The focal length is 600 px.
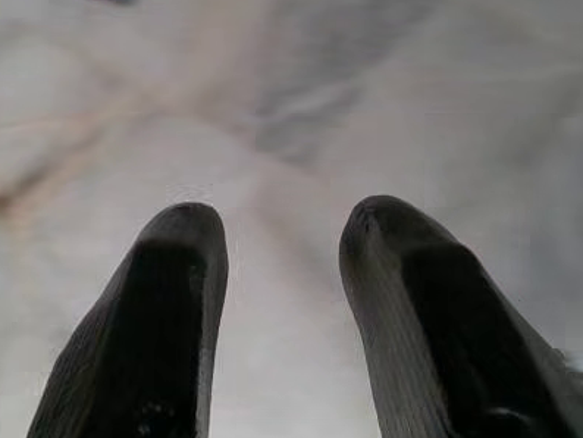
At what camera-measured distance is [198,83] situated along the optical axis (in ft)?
2.54

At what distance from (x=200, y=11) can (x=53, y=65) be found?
214 millimetres

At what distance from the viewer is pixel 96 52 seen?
0.78 meters

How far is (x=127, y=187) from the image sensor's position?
0.77m

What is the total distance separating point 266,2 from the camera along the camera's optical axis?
30.80 inches

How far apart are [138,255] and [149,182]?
0.71 metres

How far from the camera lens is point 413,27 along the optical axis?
0.81 metres

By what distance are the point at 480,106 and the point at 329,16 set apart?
23.6 centimetres

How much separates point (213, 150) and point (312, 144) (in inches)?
4.99

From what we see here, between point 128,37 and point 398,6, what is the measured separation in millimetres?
365

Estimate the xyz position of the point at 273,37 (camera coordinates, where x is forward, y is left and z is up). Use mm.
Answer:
(780, 24, 239)

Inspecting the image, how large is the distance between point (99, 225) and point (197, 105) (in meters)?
0.20

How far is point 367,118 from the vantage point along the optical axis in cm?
78.4

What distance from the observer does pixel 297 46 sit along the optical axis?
0.78 m

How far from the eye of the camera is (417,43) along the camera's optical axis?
31.70 inches

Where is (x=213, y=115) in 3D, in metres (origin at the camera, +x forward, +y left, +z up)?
(0.771, 0.102, 0.134)

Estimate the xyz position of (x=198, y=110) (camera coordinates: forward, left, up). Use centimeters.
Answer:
(77.2, 12.1, 14.1)

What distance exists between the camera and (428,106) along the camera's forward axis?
0.80 metres
